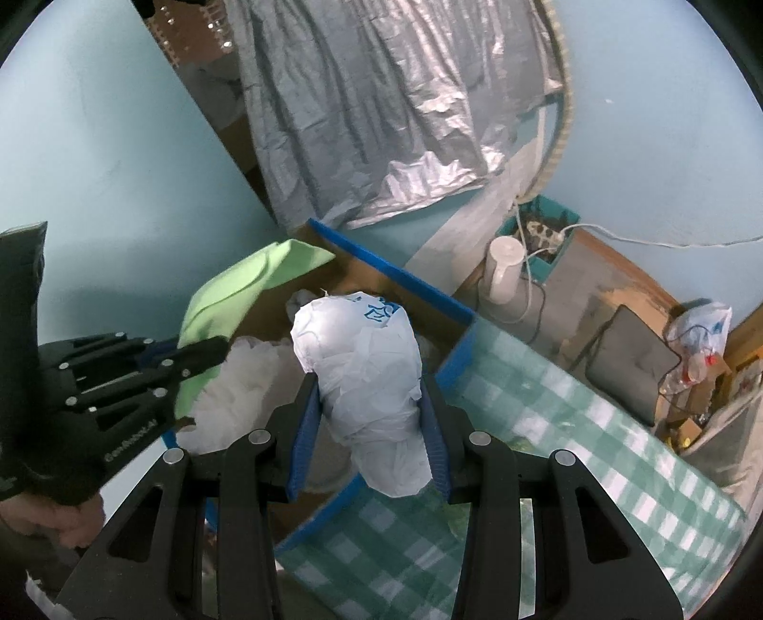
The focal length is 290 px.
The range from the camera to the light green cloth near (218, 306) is 15.8 cm.
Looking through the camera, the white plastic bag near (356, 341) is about 10.6 cm away.
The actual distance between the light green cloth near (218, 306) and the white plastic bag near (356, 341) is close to 10.0 cm.
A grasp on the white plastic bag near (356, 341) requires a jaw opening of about 3.9 cm.
